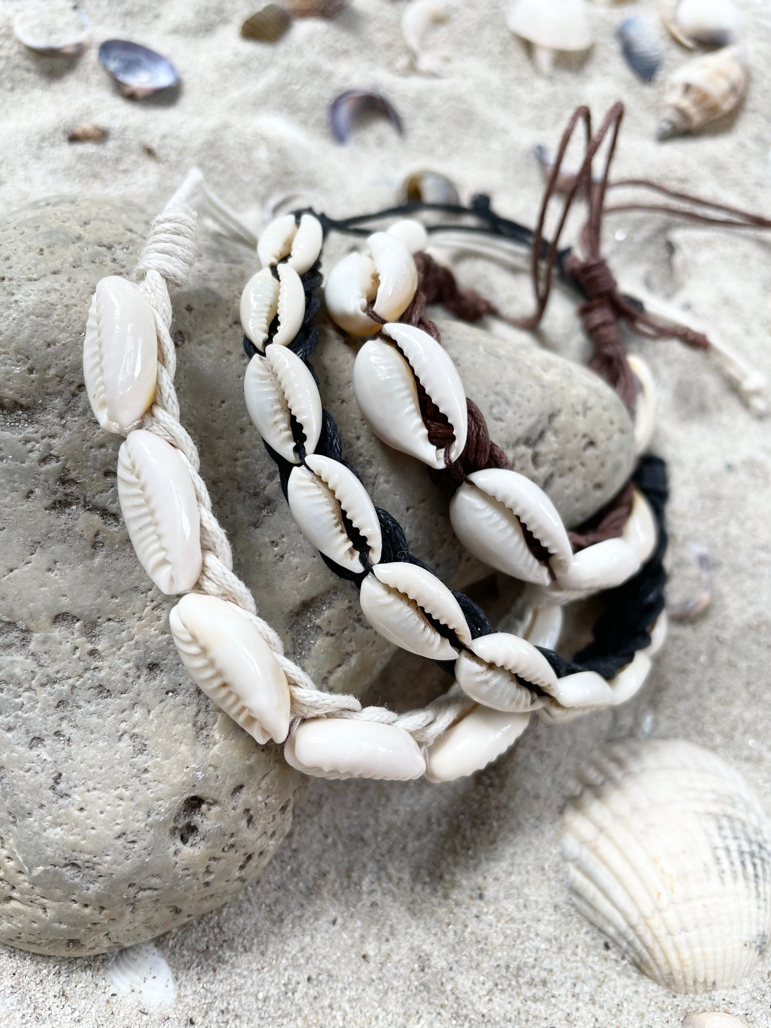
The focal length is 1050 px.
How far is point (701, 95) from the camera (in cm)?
22.4
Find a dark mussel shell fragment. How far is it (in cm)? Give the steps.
Position in the image: (137, 68)
Edge pixels: (99, 49), (177, 84)
Span in the image = √((177 - 99)² + (84 - 49)²) = 85 px
True span ≈ 1.7 cm
Distance = focal length × true span / span in the image = 1050 × 1.7 / 85 = 21.0 cm
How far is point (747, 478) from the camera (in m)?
0.21
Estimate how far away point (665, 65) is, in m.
0.23
